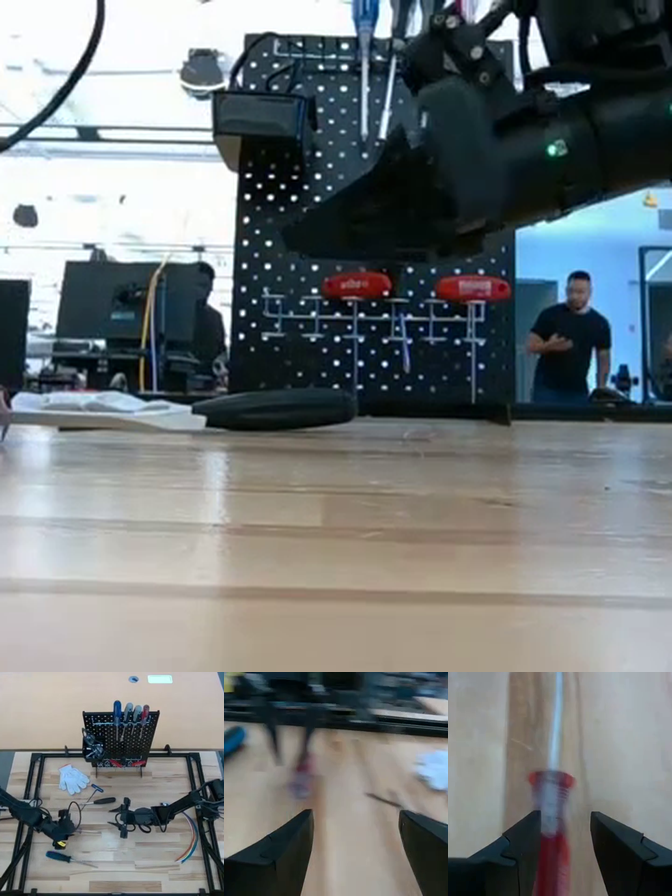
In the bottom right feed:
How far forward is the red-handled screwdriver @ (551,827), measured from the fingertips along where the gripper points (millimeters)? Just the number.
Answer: 23
